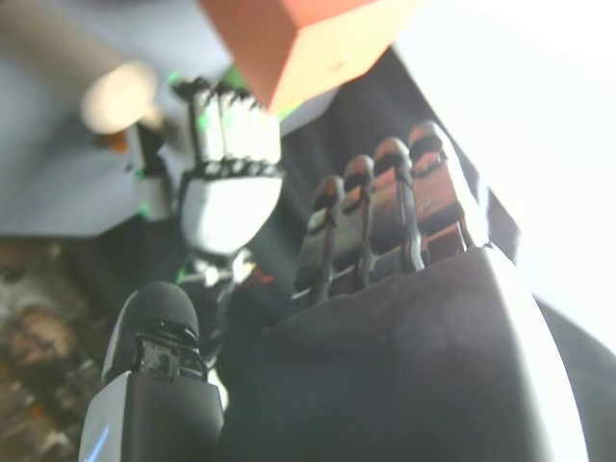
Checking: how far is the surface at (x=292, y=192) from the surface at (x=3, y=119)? 67.6 cm
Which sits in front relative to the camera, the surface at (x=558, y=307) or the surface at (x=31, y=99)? the surface at (x=31, y=99)
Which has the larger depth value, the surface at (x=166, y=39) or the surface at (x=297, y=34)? the surface at (x=166, y=39)
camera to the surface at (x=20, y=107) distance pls 23.3 cm
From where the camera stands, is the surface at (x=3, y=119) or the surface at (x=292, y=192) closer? the surface at (x=3, y=119)
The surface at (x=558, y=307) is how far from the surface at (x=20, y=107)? 91.5 cm
